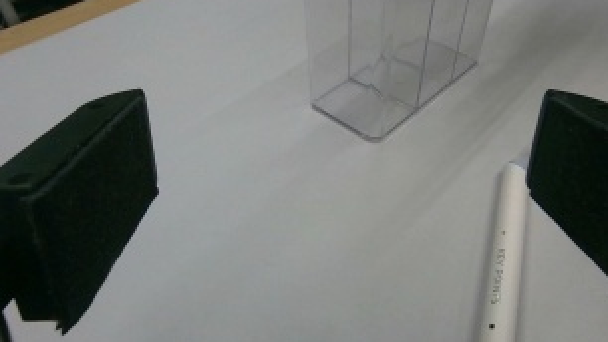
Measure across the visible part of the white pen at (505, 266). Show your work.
Actual size ≈ 1.4 cm
Edges: (487, 264), (520, 268)
Size in the image = √((520 - 487)² + (268 - 264)²) = 33 px
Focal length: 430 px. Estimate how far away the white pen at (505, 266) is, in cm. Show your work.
Distance from the camera = focal length · actual size / size in the image = 430 · 1.4 / 33 = 18.2 cm
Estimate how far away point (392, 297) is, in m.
0.192
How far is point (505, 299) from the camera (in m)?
0.178
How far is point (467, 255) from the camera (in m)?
0.205
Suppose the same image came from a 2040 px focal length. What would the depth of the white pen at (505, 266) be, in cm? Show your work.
Distance from the camera = focal length · actual size / size in the image = 2040 · 1.4 / 33 = 86.5 cm
